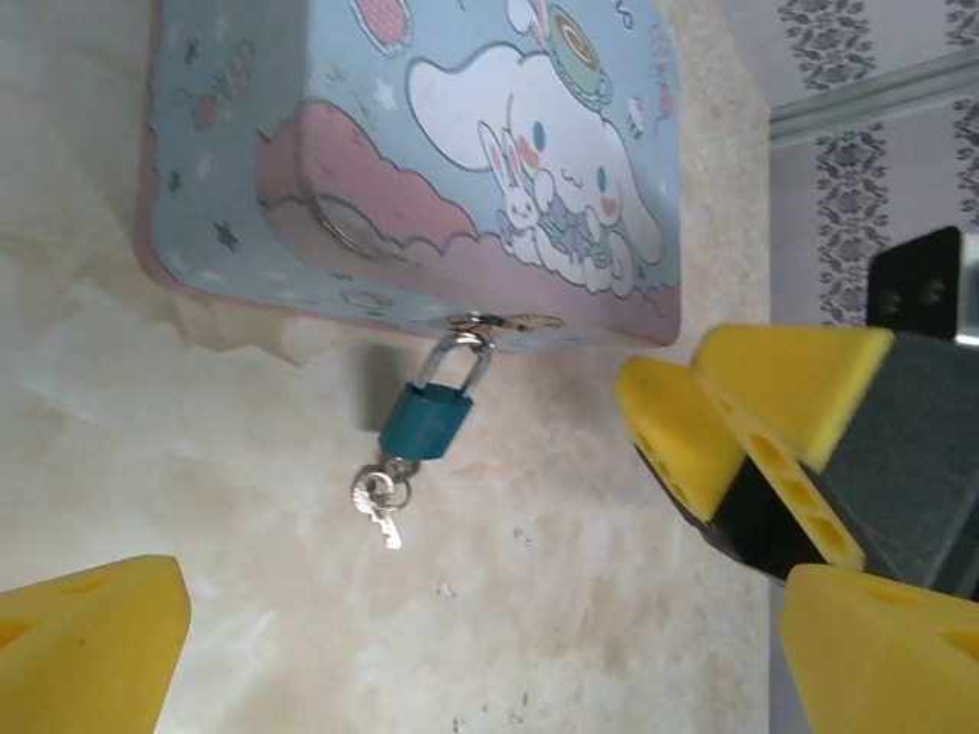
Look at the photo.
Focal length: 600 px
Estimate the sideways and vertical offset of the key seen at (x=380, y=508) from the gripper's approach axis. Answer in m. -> It's 0.036 meters left and 0.061 meters down.
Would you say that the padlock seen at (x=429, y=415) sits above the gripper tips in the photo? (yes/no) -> Yes.
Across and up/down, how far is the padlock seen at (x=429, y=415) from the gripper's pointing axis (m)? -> It's 0.017 meters left and 0.024 meters down.
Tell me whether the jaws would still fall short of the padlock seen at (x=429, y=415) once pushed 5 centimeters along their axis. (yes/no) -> yes
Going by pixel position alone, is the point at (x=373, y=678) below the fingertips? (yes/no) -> Yes.
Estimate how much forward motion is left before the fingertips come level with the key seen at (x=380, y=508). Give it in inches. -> Roughly 3.8 inches ahead of the tips.
